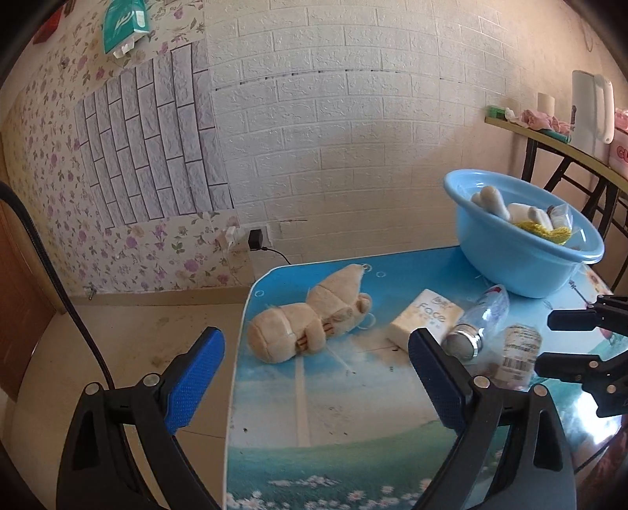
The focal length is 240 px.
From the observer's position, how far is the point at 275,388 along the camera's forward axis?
6.84 inches

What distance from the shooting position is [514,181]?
290 mm

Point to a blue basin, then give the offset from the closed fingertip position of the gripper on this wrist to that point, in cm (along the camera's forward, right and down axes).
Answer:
[510, 271], offset (6.3, 20.8, -2.5)

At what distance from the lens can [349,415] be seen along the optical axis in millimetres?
150

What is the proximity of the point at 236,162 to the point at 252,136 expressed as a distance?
0.316 feet

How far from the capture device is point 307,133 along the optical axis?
0.627 metres

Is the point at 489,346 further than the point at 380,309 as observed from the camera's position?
No

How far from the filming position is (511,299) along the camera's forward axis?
0.210 m

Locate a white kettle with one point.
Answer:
(591, 114)

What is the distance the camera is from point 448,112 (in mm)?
569

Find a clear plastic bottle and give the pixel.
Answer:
(481, 320)

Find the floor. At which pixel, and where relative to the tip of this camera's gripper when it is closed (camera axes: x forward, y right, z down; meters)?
(157, 326), offset (0.788, -0.732, 0.263)

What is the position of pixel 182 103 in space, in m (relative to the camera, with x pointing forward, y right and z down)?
(0.531, -0.402, -0.482)

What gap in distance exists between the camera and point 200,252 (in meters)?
0.864

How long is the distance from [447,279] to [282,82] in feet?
2.096

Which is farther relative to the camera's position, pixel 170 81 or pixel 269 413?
pixel 170 81

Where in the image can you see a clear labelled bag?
[516,355]

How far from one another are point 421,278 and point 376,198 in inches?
21.73

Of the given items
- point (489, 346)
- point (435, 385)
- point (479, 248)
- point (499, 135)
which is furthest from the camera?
point (499, 135)

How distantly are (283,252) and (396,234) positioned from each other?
41.9cm

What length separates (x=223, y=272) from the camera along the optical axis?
3.043ft

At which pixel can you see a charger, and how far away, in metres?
[257,239], 0.771 metres

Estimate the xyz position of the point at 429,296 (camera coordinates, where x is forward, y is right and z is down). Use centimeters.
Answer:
(20.8, 10.8, 3.3)
